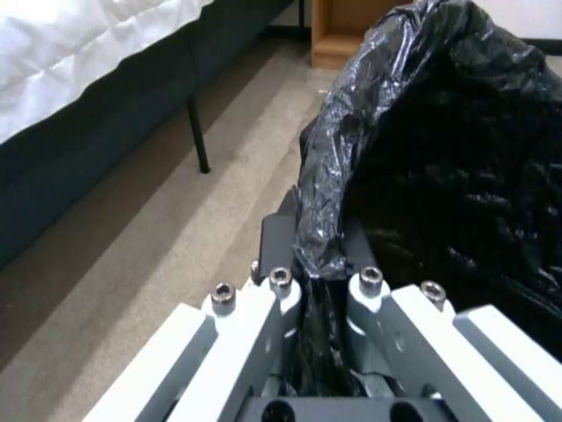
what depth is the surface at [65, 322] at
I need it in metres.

0.55 meters

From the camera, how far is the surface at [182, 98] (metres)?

0.67 meters

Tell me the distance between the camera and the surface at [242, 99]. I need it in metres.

1.14 meters

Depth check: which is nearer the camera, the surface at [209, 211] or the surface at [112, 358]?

The surface at [112, 358]

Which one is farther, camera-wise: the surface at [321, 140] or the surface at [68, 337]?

The surface at [68, 337]

